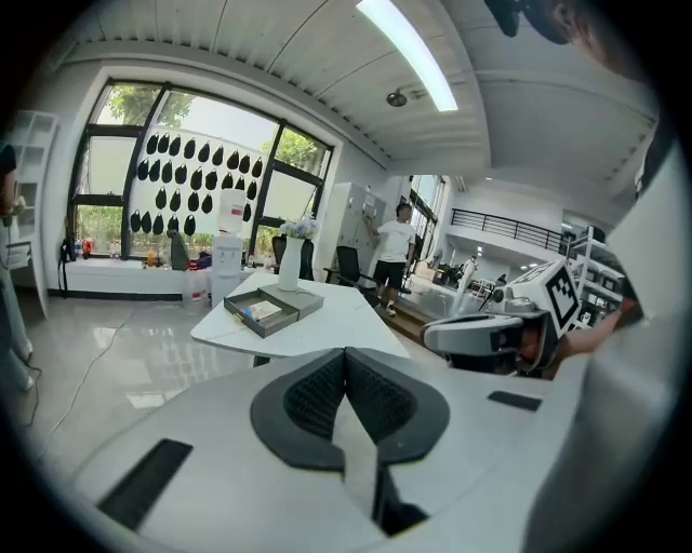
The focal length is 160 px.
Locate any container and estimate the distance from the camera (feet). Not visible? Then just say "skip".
(258, 314), 1.7 feet
